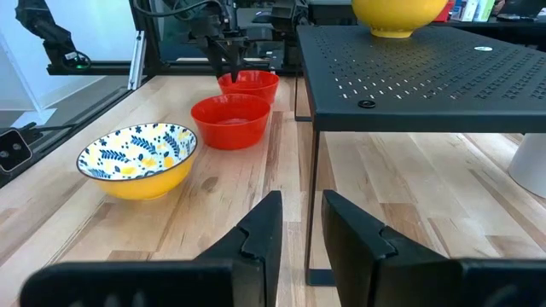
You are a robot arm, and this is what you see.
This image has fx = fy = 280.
Measured from the fingertips, the yellow bowl near (393, 17) is 293mm away.
The distance from the fingertips to the red bowl near (230, 115) is 379mm.
